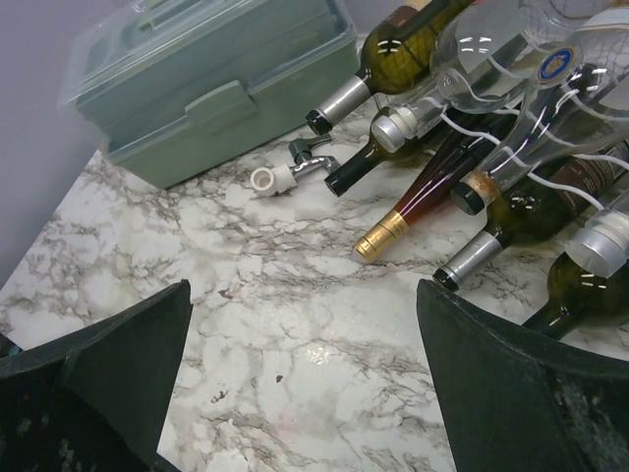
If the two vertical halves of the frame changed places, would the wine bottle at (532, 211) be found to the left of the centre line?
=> yes
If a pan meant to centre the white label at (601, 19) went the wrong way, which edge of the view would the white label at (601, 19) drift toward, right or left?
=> right
